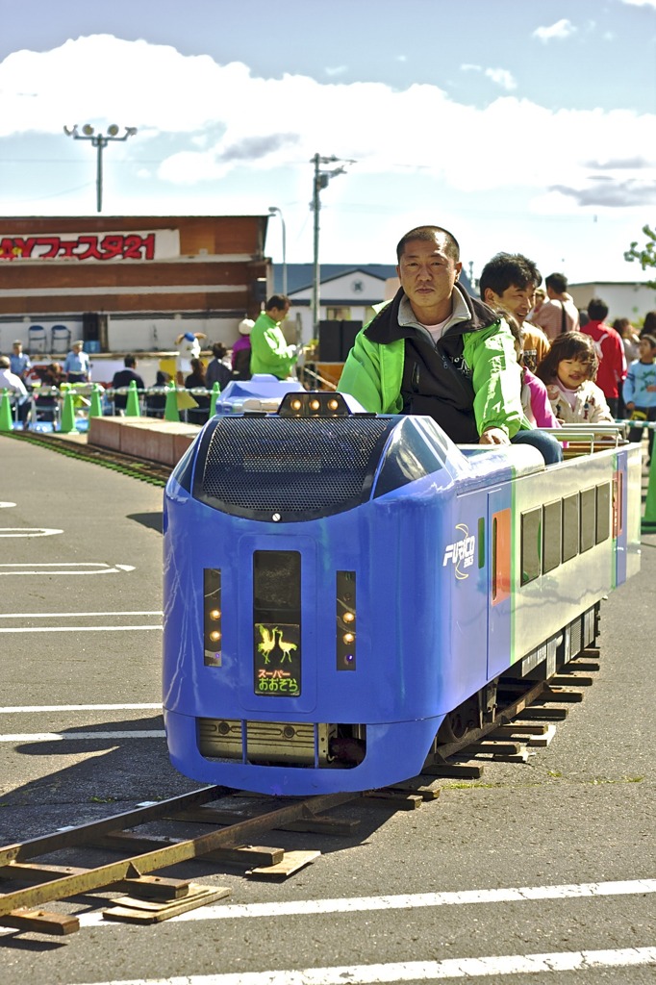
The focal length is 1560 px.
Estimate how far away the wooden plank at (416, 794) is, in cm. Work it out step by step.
Endpoints: (385, 790), (440, 795)
Actual span ≈ 21.5 cm
Span in pixels = √((440 - 385)² + (795 - 790)²) = 55 px
Depth = focal length × actual span / span in pixels = 1560 × 21.5 / 55 = 609.8 cm
